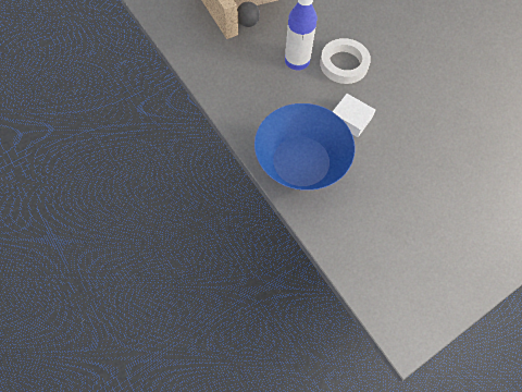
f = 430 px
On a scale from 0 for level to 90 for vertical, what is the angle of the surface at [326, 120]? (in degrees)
61
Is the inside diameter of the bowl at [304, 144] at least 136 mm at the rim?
Yes
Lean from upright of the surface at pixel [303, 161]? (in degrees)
90
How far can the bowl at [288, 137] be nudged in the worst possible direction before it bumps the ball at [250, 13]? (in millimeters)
282
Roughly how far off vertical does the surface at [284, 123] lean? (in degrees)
31
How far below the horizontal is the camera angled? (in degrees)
66
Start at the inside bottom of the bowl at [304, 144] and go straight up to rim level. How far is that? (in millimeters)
65
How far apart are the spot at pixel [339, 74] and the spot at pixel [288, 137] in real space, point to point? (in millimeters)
198
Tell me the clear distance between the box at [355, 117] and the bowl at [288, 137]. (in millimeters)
42
